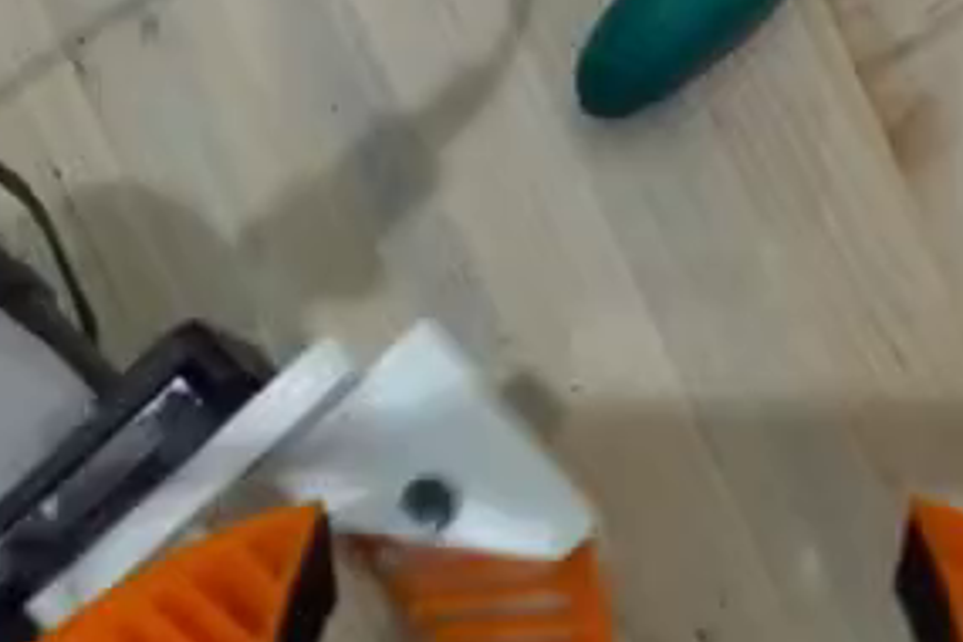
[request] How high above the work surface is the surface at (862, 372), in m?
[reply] Its height is 0.000 m.
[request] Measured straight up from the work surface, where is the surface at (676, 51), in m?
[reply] Its height is 0.025 m.
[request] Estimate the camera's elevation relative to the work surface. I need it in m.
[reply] It's 0.408 m up.
